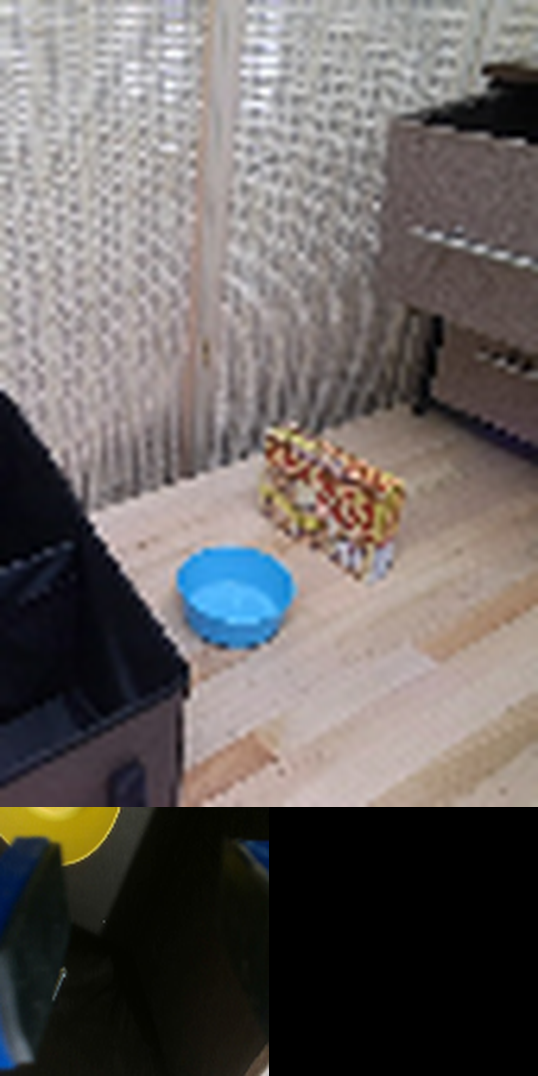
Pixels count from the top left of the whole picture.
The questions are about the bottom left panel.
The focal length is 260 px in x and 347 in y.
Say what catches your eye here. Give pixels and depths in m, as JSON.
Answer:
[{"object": "yellow bowl", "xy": [66, 829], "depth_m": 0.479}]

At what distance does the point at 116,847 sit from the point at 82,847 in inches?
2.78

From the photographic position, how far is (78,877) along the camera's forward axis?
1.727 ft

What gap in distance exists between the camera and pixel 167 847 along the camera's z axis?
550 mm

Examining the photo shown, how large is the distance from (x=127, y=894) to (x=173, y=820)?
0.483 feet

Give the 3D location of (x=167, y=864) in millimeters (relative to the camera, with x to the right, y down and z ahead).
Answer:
(66, -117, 532)

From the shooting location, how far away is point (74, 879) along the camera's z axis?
52.3 cm

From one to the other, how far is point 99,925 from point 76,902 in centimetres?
6.5

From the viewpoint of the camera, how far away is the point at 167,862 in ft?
1.749

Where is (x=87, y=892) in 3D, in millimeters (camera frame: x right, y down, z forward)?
(-100, -77, 545)

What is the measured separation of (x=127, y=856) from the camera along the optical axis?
0.537 m

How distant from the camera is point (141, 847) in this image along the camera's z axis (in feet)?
1.765

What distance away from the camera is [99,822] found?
0.485 meters

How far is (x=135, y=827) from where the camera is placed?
0.519m

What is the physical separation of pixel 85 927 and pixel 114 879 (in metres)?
0.104
